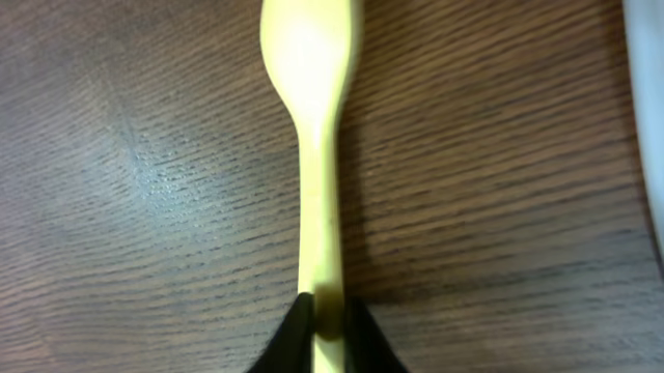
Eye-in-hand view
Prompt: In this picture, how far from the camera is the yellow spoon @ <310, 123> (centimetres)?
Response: 9.7cm

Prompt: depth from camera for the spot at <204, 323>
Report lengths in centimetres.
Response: 11.9cm

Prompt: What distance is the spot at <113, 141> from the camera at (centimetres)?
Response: 11.7cm

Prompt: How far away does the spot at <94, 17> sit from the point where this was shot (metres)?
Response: 0.112m

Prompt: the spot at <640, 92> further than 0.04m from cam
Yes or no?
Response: yes

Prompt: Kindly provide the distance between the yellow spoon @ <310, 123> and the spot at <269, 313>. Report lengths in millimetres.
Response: 64mm

